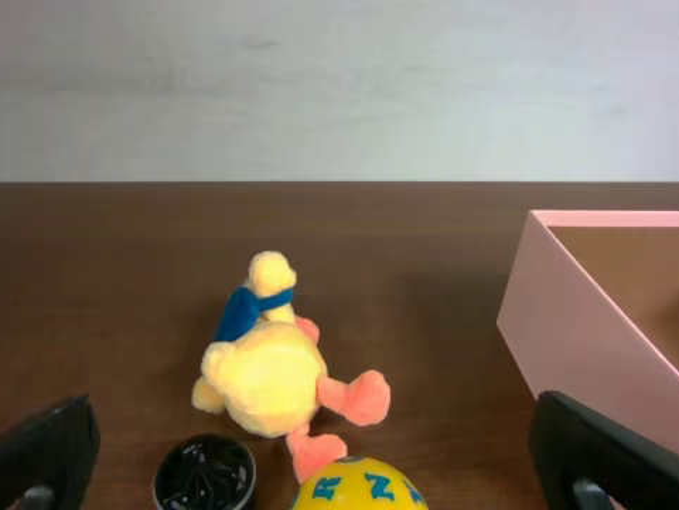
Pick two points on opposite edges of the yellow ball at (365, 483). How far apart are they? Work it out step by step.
Actual size ≈ 4.7 cm
Edge pixels: (303, 483), (412, 483)
Apparent size = 412 - 303 = 109 px
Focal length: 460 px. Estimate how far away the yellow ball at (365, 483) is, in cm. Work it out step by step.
Depth = focal length × actual size / apparent size = 460 × 4.7 / 109 = 19.8 cm
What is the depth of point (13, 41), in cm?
51.9
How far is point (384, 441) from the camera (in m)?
0.279
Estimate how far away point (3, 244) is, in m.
0.473
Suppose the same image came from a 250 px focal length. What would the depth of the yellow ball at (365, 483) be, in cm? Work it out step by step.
Depth = focal length × actual size / apparent size = 250 × 4.7 / 109 = 10.8 cm
